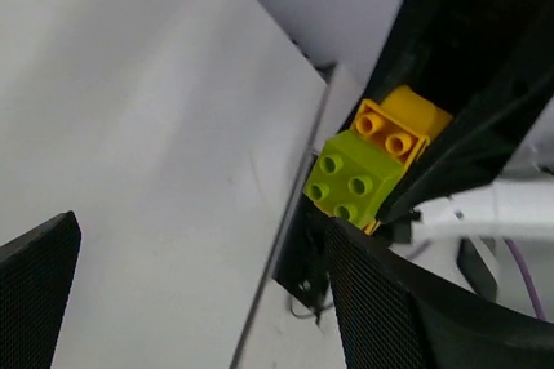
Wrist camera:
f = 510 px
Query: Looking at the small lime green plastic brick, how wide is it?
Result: 3.3 cm
